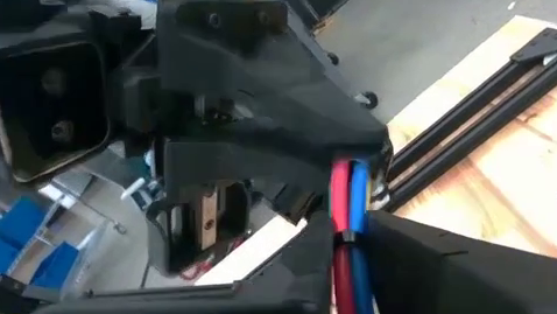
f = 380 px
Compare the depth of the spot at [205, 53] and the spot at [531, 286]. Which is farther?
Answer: the spot at [205, 53]
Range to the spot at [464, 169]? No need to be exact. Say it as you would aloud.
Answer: four hundred nineteen millimetres
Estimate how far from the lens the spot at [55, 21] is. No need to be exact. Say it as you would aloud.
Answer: one hundred twenty-five millimetres
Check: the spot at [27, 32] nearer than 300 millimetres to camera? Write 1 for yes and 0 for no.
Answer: 1
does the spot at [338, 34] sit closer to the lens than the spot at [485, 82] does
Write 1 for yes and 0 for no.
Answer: 0
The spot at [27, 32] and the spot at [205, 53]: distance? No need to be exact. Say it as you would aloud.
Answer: fifty-three millimetres
